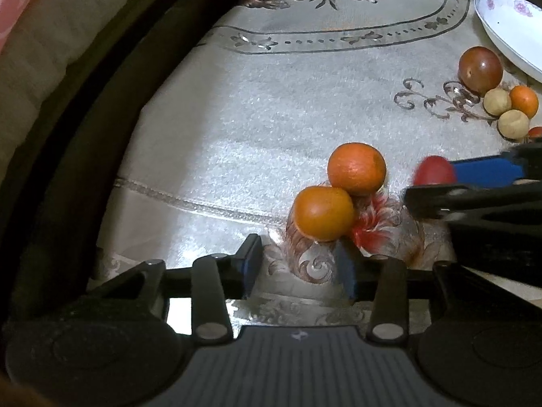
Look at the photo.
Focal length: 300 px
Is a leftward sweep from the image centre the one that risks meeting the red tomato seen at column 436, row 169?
No
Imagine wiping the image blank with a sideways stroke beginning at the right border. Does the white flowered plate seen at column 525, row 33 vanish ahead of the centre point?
Yes
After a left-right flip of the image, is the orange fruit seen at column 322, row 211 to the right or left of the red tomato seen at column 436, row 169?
Right
